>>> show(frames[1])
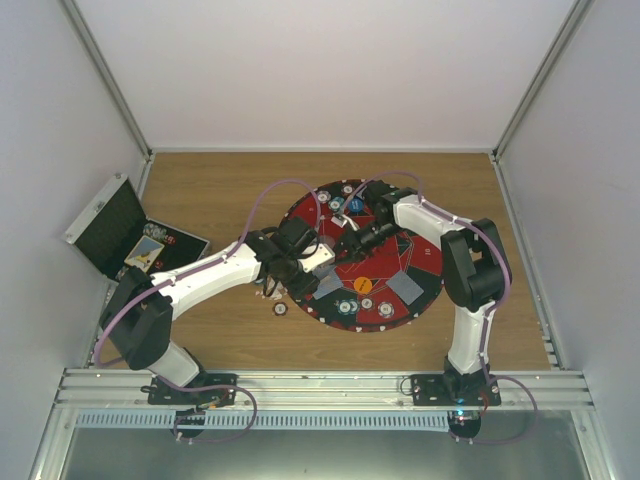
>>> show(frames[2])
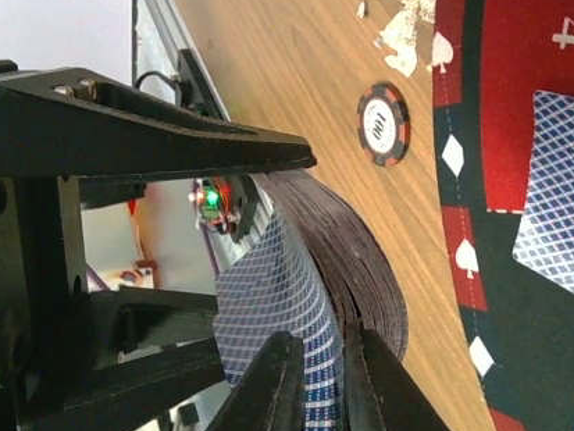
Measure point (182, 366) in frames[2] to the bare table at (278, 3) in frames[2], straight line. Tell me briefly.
Around 25.6 cm.

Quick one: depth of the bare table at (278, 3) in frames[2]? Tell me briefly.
I'd say 33.6 cm.

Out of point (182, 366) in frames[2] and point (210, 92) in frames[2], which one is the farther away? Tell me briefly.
Point (210, 92) in frames[2] is more distant.

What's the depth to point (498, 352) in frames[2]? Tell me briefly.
21.5 cm, roughly.

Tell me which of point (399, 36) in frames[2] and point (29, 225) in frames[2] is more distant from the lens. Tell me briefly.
Point (399, 36) in frames[2], by depth.

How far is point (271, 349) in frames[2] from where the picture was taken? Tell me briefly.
The depth is 8.5 cm.

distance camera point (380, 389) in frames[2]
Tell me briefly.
7.1 cm or so.

